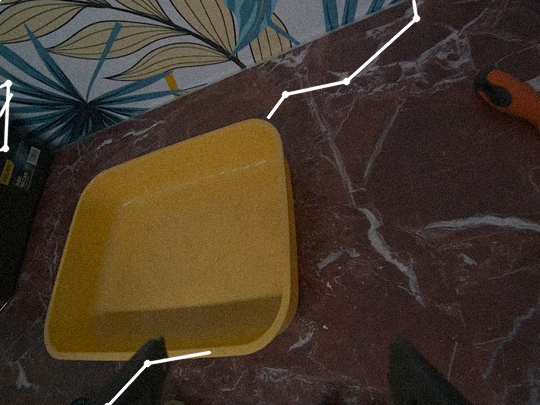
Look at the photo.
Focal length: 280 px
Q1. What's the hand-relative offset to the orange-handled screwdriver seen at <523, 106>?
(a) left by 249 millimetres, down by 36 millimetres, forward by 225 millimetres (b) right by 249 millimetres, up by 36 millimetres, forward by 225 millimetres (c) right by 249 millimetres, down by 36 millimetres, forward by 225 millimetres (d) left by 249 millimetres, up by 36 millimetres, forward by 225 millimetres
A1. b

